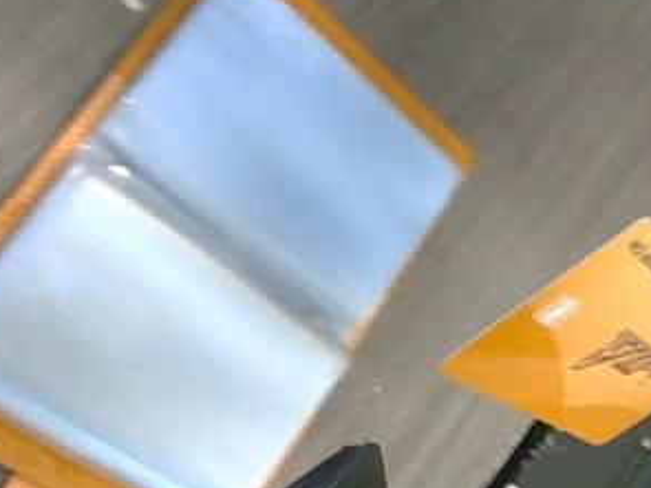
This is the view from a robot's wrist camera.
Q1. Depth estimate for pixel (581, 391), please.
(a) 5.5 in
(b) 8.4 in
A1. (b)

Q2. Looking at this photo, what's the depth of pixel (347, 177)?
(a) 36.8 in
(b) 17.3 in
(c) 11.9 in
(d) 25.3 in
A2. (c)

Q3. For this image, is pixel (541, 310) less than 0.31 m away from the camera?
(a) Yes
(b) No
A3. (a)

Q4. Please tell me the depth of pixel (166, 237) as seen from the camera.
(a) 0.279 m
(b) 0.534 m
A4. (a)

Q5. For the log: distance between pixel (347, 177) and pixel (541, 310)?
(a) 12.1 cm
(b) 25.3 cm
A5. (a)

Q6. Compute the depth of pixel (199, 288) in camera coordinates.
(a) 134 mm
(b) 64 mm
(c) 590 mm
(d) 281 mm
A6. (d)

